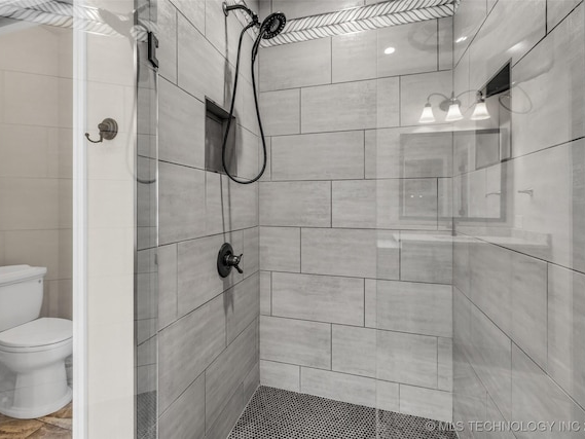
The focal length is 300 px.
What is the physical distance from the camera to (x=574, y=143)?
0.73 metres

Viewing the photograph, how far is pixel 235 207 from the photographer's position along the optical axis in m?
1.55

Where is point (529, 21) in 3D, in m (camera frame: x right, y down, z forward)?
(0.67, -0.56, 0.88)

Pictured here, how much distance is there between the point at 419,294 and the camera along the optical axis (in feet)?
4.40

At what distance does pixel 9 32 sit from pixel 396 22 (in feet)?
4.89

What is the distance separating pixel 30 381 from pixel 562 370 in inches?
49.8

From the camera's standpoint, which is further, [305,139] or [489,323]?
[305,139]

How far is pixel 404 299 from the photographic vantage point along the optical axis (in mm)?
1382

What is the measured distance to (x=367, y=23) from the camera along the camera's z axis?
1.61 meters

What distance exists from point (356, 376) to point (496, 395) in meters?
0.79

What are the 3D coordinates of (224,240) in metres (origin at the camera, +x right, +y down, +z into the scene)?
(-0.33, 0.10, 1.43)

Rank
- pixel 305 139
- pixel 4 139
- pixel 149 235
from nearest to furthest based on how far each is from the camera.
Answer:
pixel 4 139 → pixel 149 235 → pixel 305 139

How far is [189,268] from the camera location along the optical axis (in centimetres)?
115

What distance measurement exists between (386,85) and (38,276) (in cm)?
147

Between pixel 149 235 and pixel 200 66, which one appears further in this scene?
pixel 200 66

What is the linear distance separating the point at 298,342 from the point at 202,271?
88cm

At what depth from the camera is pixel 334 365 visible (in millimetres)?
1745

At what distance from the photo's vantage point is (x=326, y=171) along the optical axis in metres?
1.75

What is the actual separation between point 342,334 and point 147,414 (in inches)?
43.1

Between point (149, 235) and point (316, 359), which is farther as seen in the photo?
point (316, 359)

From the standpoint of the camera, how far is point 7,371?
2.08ft

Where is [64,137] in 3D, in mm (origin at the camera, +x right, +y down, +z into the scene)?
(-561, -202, 726)

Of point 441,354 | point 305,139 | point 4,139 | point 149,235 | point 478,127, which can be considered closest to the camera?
point 4,139
